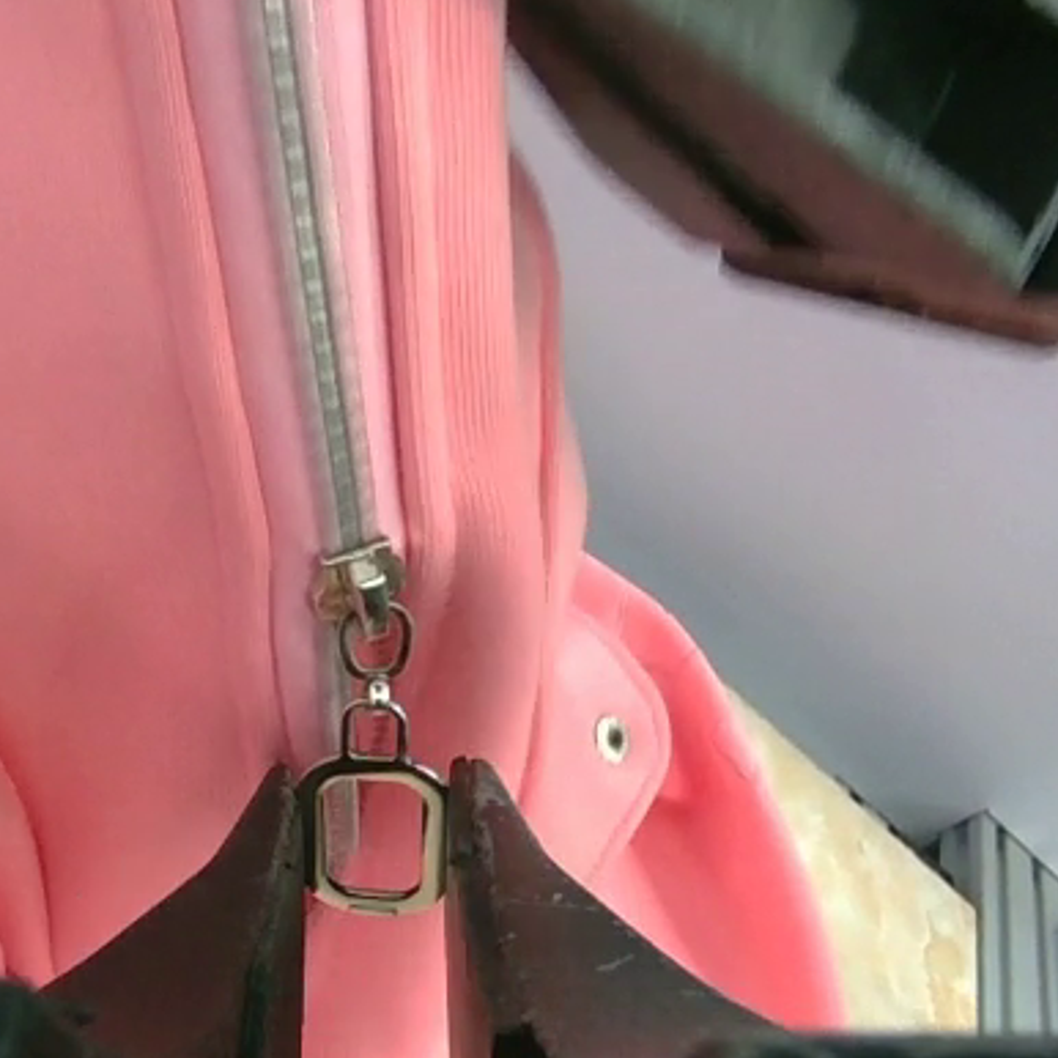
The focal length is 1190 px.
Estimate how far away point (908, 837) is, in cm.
67.4
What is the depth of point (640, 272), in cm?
53.9
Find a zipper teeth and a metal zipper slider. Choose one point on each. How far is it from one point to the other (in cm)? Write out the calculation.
Zipper teeth: pixel (313, 259), depth ≈ 11.9 cm
Metal zipper slider: pixel (363, 568), depth ≈ 13.0 cm
Gap in the image plane ≈ 3.1 cm
Depth gap = 13.0 - 11.9 = 1.1 cm
Distance = √(gap in the image plane² + depth gap²) = √(3.1² + 1.1²) = 3.3 cm
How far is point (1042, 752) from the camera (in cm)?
62.4
